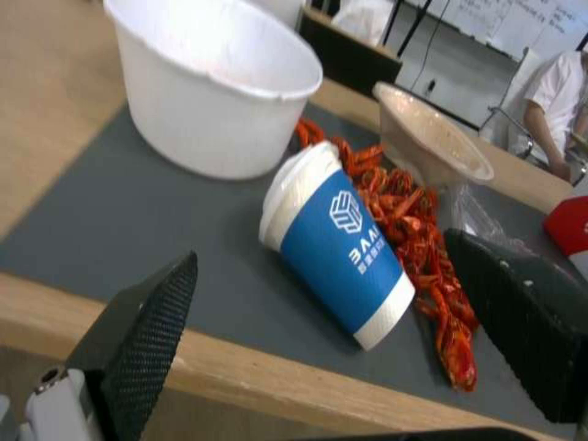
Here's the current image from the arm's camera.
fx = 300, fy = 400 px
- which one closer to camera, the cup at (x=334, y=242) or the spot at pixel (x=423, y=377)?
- the cup at (x=334, y=242)
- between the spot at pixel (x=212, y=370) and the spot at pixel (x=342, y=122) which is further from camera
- the spot at pixel (x=342, y=122)
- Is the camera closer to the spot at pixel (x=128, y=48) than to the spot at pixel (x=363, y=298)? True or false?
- false
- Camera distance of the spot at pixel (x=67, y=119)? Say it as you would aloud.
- two hundred ninety-six millimetres
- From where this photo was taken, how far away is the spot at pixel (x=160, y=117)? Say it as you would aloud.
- two hundred seventy-four millimetres
